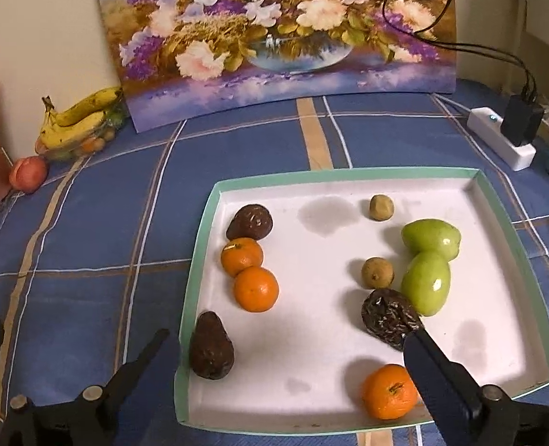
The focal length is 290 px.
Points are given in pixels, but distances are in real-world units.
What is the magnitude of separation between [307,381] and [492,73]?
0.698 m

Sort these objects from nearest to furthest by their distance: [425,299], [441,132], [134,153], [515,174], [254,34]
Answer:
[425,299]
[515,174]
[441,132]
[254,34]
[134,153]

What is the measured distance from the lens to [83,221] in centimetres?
34.5

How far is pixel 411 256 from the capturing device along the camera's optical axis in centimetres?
23.7

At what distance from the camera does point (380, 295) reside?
0.185 meters

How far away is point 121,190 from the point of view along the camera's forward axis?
1.207 feet

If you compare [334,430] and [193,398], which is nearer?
[334,430]

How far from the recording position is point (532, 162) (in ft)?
0.970

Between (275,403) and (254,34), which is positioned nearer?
(275,403)

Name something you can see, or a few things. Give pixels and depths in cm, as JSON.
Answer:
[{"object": "power strip", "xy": [501, 143], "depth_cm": 30.3}]

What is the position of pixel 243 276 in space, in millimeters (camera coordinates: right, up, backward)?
(-24, -40, -218)

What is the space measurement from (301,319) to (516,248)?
0.683 ft

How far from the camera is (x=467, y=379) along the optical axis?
63 millimetres

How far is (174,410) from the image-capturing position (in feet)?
0.597

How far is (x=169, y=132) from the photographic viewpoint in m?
0.450

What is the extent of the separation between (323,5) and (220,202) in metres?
0.344

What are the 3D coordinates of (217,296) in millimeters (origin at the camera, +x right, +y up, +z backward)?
(-50, -62, -242)

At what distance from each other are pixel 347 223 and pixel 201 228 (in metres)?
0.136
